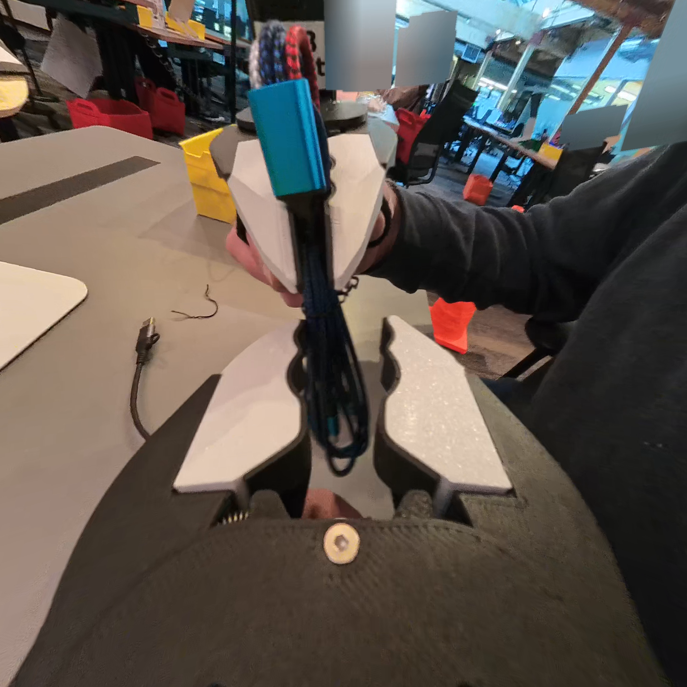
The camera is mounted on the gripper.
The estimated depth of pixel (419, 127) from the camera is 210.3cm.
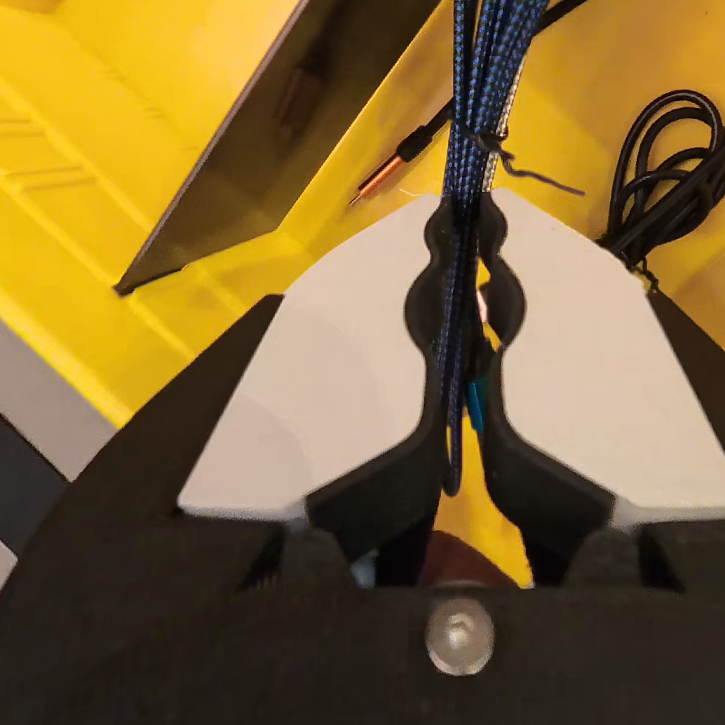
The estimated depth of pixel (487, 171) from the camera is 12.2cm.
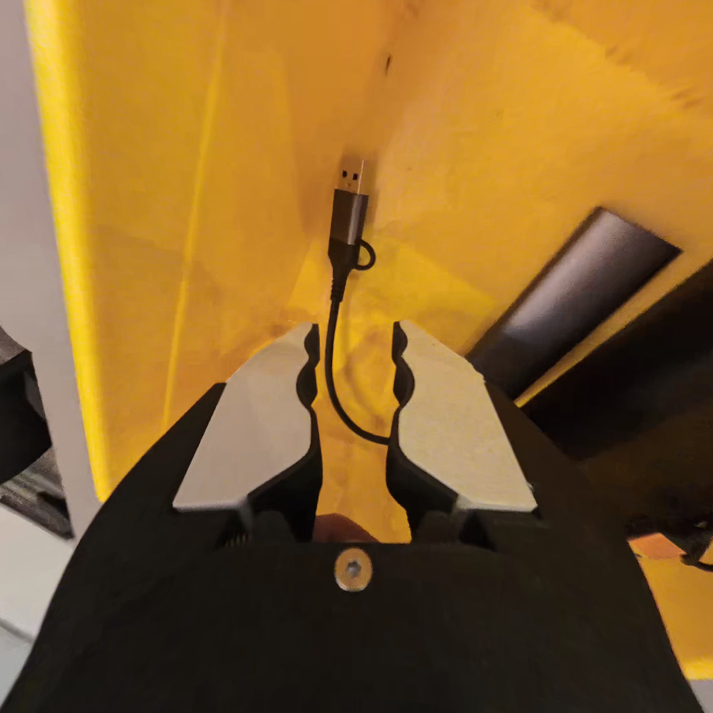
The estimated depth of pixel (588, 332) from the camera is 12.3cm.
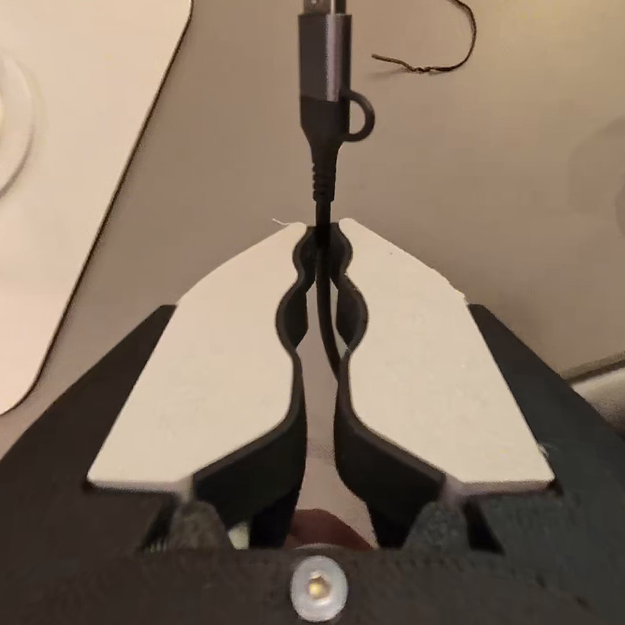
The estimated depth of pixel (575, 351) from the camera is 19.1cm.
